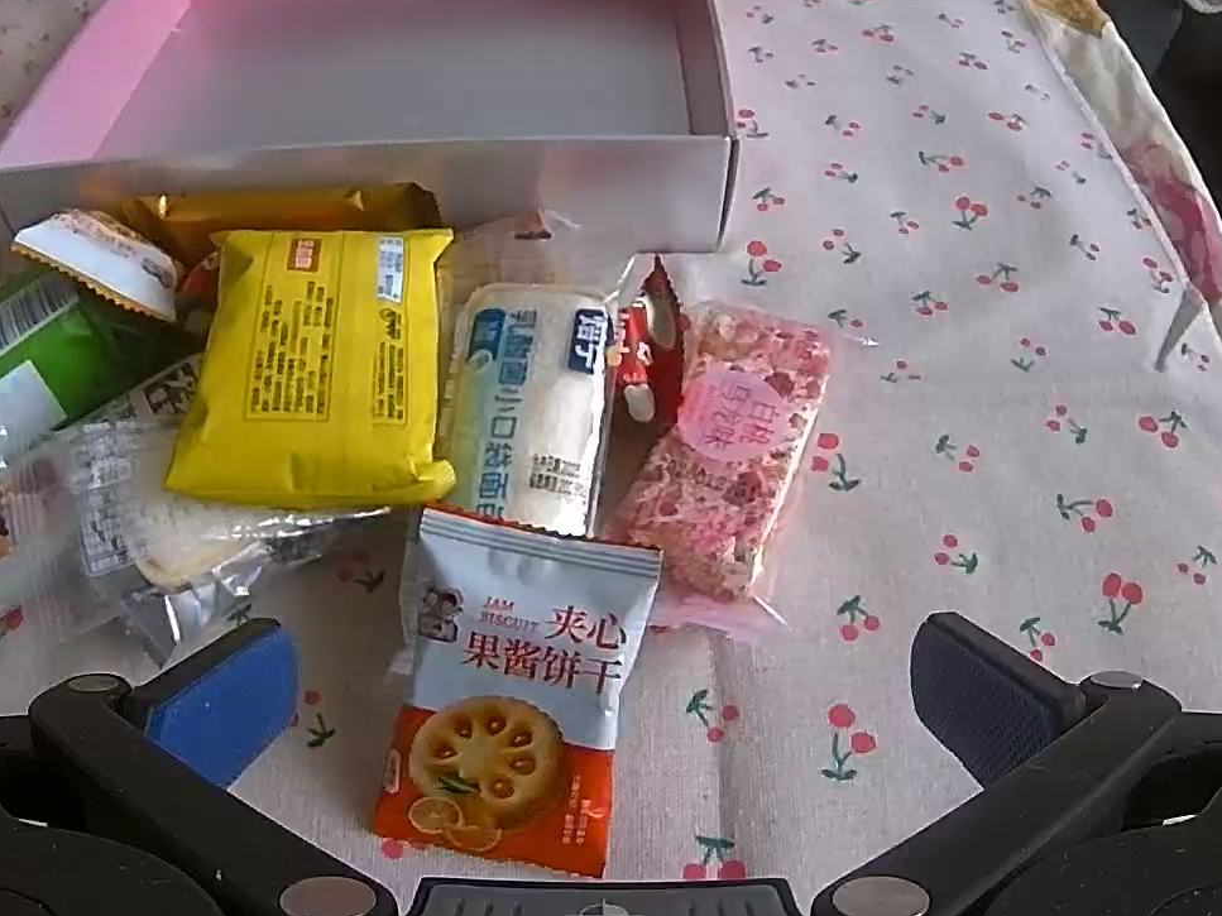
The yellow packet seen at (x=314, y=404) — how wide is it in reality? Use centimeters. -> 5.5 cm.
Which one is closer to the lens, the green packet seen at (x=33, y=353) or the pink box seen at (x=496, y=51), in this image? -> The green packet.
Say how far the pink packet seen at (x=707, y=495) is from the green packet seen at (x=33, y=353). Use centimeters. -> 18.6 cm.
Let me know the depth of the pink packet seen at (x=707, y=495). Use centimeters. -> 21.9 cm.
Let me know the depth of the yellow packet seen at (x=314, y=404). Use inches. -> 7.7 in.
